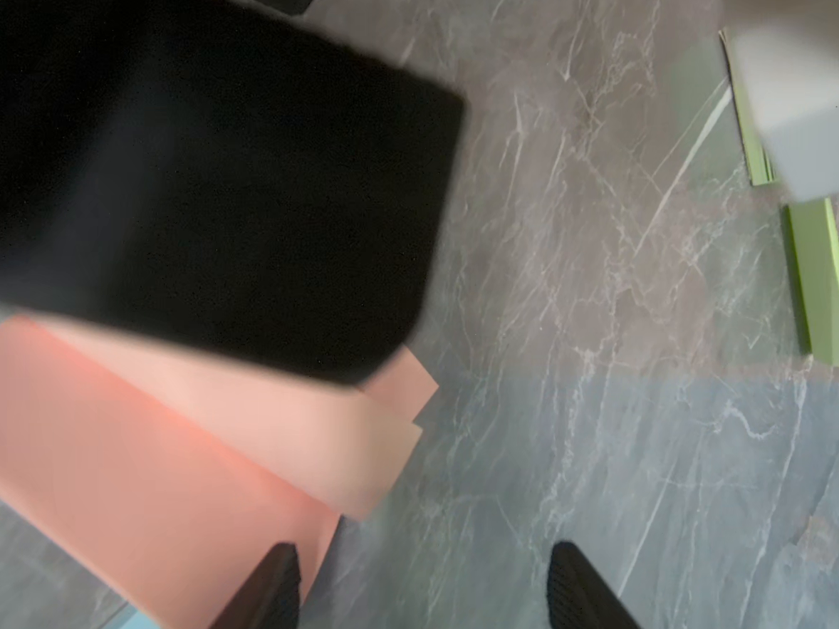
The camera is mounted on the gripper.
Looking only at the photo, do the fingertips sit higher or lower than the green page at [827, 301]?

lower

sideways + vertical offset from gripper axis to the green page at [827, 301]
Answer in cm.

20.2 cm right / 2.4 cm down

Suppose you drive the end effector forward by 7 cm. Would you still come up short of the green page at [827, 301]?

yes

